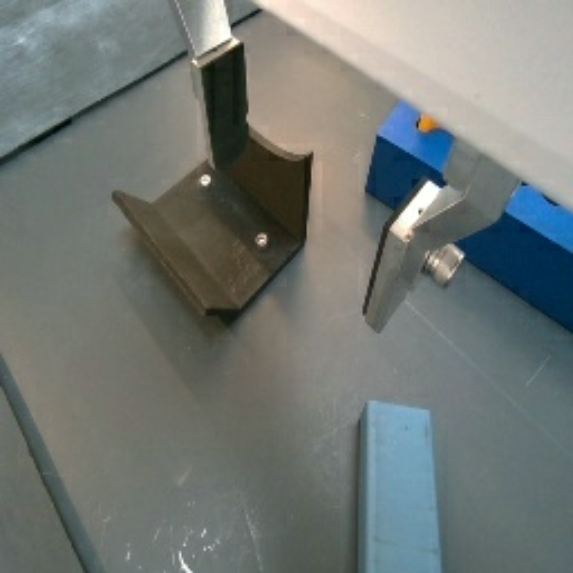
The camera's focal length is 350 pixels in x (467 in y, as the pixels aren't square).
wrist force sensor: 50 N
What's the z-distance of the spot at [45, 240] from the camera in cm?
The spot at [45, 240] appears at a camera distance of 30.4 cm.

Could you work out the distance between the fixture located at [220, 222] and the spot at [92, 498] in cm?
The fixture located at [220, 222] and the spot at [92, 498] sit about 17.9 cm from each other.

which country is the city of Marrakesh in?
Marrakesh is in Morocco.

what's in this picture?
A wrist-camera view of two metal gripper fingers above a grey surface, with a dark bracket-like part held down by two screws, a light blue bar and a darker blue block.

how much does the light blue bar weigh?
Can't tell from a photo.

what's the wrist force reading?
The wrist force sensor reads 50 N.

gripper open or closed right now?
The gripper is open.

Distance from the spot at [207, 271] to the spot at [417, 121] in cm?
Measured in 3D, the distance from the spot at [417, 121] to the spot at [207, 271] is 20.4 cm.

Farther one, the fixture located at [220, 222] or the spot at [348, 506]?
Checking the fixture located at [220, 222] against the spot at [348, 506], the farther from the camera turns out to be the fixture located at [220, 222].

